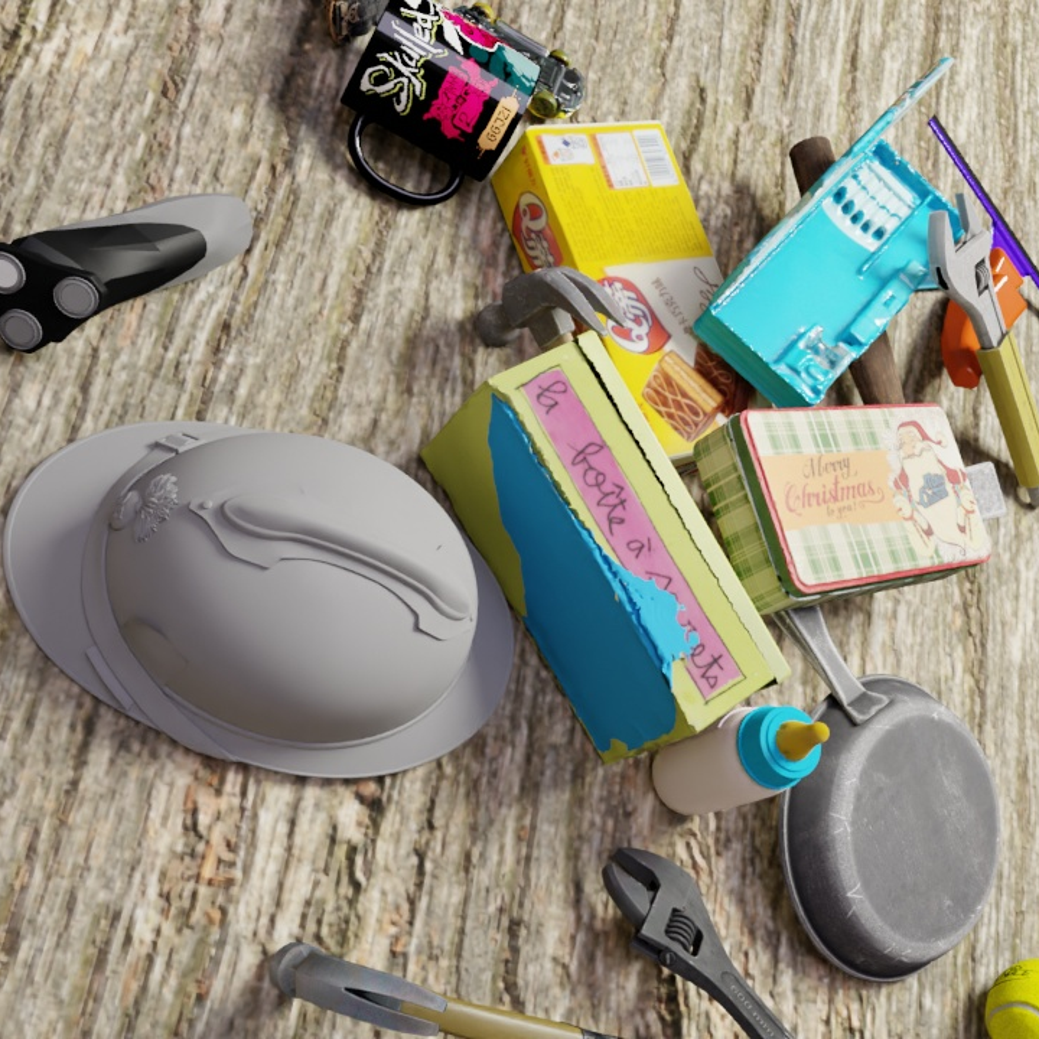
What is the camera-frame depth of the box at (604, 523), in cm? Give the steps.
Opposite edges: (494, 374), (705, 728)
Actual span across the line of sight ≈ 23.3 cm
Span in pixels = √((705 − 494)² + (728 − 374)²) = 412 px
Focal length ≈ 1320 px
Distance = focal length × actual span ÷ span in pixels = 1320 × 23.3 ÷ 412 = 74.7 cm
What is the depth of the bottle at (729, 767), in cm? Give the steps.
Opposite edges: (664, 805), (825, 724)
Actual span across the line of sight ≈ 10.0 cm
Span in pixels = √((825 − 664)² + (805 − 724)²) = 180 px
Distance = focal length × actual span ÷ span in pixels = 1320 × 10.0 ÷ 180 = 73.3 cm
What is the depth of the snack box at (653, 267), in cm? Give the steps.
Opposite edges: (553, 123), (685, 462)
Actual span across the line of sight ≈ 23.5 cm
Span in pixels = √((685 − 553)² + (462 − 123)²) = 364 px
Distance = focal length × actual span ÷ span in pixels = 1320 × 23.5 ÷ 364 = 85.2 cm
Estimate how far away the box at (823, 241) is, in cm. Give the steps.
Opposite edges: (951, 58), (694, 330)
Actual span across the line of sight ≈ 23.7 cm
Span in pixels = √((951 − 694)² + (330 − 58)²) = 374 px
Distance = focal length × actual span ÷ span in pixels = 1320 × 23.7 ÷ 374 = 83.6 cm
